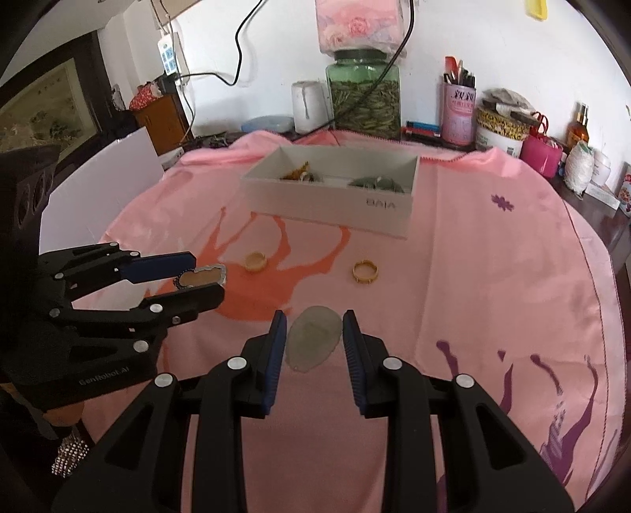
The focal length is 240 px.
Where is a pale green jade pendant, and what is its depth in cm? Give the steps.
Location: (314, 341)
Edge pixels: (291, 369), (331, 309)
Apparent size = √((331 − 291)² + (369 − 309)²) = 72 px
Real size ≈ 3.8 cm
Distance from the camera = focal length × real size ÷ apparent size = 240 × 3.8 ÷ 72 = 12.7 cm
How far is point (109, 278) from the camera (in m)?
0.125
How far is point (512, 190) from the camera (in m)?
0.244
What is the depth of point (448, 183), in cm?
26.8
